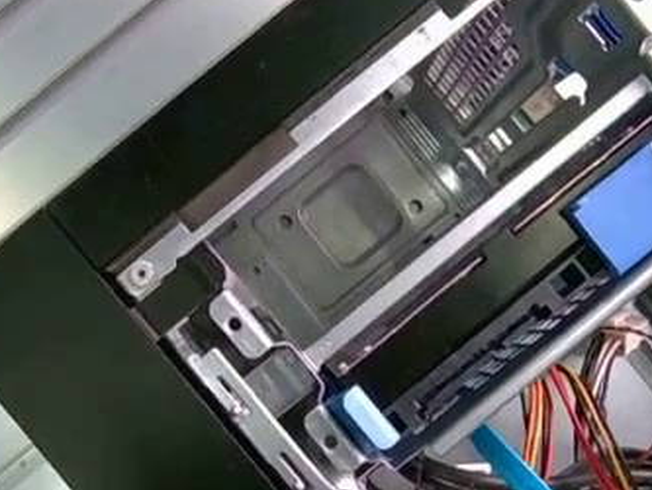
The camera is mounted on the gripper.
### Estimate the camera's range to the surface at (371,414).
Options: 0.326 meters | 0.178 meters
0.178 meters

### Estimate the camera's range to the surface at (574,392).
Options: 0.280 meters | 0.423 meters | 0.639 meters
0.280 meters

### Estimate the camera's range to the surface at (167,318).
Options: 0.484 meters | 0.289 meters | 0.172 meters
0.172 meters

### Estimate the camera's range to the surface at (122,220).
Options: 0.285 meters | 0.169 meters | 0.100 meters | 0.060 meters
0.169 meters

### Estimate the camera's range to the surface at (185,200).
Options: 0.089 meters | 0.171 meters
0.171 meters

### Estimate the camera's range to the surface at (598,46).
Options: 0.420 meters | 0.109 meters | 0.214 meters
0.214 meters

